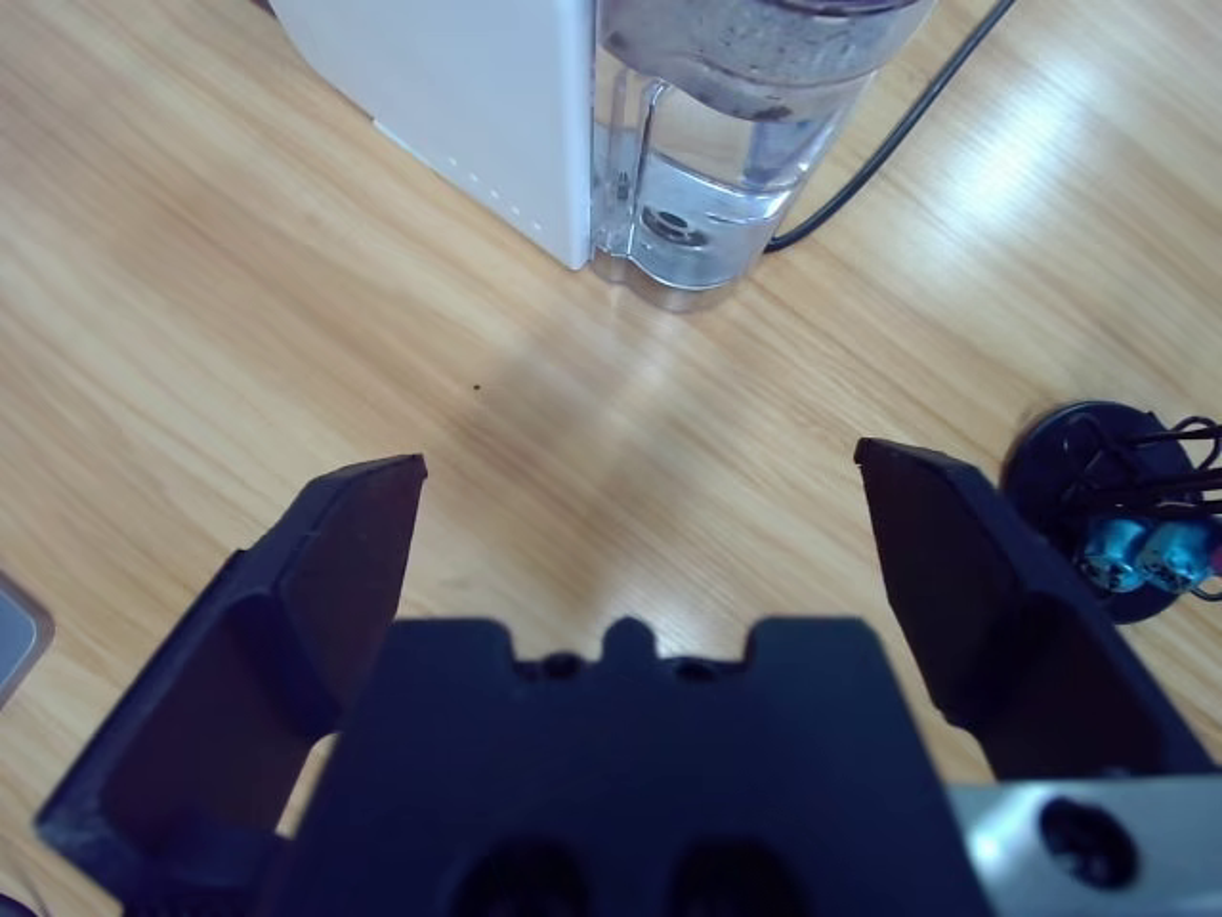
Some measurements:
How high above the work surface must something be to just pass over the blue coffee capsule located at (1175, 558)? About 77 millimeters
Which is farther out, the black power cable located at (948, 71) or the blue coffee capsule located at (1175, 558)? The black power cable
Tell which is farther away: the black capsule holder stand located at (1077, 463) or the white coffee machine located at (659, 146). The black capsule holder stand
